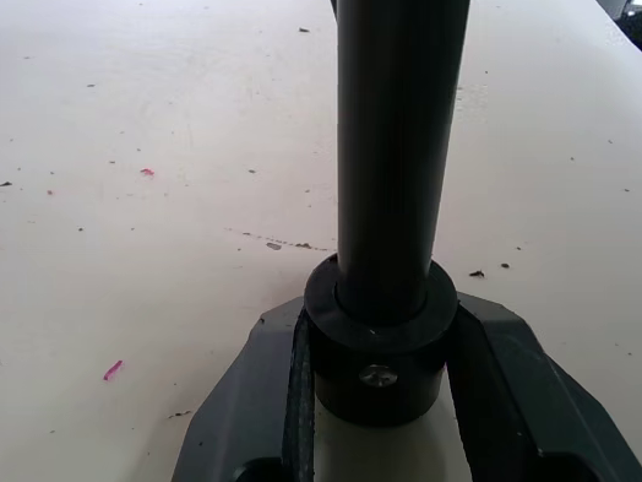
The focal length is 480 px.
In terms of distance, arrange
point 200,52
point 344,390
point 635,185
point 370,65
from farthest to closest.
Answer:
point 200,52
point 635,185
point 344,390
point 370,65

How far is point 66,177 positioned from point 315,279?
114 mm

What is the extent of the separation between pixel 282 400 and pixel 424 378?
0.102ft

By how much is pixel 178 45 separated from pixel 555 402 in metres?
0.237

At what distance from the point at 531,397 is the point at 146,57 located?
0.229 metres

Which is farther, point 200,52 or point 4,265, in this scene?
point 200,52

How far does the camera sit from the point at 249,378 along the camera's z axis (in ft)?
0.223

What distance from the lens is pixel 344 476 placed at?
9.0 cm

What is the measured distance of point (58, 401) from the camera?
0.100 meters

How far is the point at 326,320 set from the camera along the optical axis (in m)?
0.082

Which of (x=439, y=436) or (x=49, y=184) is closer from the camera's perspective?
(x=439, y=436)

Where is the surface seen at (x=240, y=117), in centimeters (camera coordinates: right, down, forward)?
(-3.2, -4.9, 19.4)

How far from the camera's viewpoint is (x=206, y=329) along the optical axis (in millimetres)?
114

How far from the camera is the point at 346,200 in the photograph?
0.241 feet

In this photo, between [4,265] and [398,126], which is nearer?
[398,126]

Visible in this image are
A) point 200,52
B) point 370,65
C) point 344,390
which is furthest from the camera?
point 200,52

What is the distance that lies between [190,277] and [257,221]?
0.029 m

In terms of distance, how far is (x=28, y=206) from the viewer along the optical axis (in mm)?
150

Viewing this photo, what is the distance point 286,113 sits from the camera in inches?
7.77

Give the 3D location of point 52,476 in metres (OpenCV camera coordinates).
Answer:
(-0.050, 0.044, 0.089)

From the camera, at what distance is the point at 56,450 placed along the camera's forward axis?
0.303 feet

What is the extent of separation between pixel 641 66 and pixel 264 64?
0.623 feet

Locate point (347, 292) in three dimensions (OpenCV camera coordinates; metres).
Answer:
(0.004, 0.009, 0.082)
